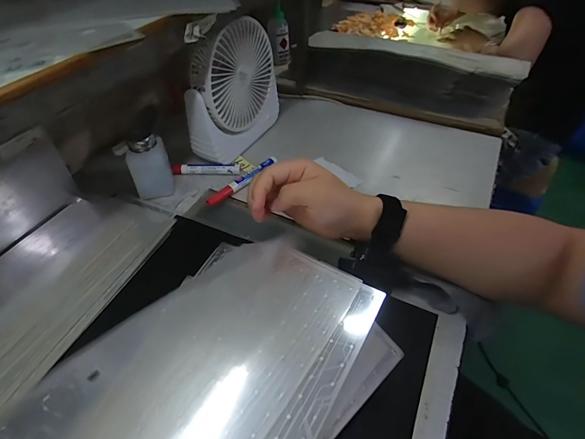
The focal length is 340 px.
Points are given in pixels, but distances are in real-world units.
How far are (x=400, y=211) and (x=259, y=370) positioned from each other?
0.21 m

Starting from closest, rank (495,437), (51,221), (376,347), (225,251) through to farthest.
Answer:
(376,347) → (225,251) → (51,221) → (495,437)

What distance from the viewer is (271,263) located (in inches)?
14.83

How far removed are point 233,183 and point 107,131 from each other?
0.999ft

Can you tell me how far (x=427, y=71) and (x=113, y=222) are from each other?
0.62 metres

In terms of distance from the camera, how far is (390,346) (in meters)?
0.35

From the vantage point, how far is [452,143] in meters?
0.63

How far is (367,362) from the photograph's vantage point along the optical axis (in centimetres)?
33.4

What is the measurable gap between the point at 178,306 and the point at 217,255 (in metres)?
0.08

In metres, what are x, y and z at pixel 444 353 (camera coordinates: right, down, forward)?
(0.152, 0.135, 0.357)

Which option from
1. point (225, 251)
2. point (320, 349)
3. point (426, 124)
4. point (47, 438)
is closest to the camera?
point (47, 438)

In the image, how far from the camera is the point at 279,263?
37.6cm

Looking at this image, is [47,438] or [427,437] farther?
[427,437]

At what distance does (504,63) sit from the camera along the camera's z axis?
700mm

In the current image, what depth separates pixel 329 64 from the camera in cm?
75.5

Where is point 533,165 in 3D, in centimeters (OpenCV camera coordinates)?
(73.6, -16.7, 110.4)

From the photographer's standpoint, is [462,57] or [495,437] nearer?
[495,437]

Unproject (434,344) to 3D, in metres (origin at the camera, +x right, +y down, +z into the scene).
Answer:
(0.145, 0.129, 0.365)

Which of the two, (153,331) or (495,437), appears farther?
(495,437)

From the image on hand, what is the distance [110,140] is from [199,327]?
483 mm

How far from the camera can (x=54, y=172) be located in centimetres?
43.9

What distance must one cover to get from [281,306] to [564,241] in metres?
0.29

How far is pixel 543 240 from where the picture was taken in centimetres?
37.3
